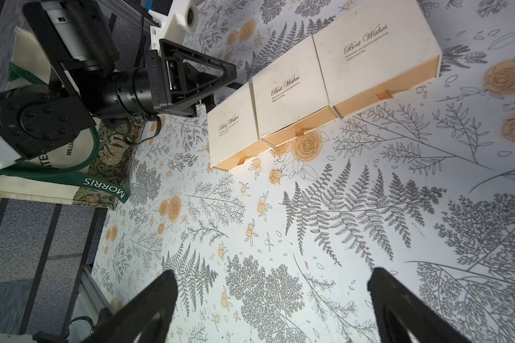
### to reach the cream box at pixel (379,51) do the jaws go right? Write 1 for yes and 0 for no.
1

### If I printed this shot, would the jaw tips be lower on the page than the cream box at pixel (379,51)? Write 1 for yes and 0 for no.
1

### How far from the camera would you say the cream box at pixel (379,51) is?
about 18.1 cm

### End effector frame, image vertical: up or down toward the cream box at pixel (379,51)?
up

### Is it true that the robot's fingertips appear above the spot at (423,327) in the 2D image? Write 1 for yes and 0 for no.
1

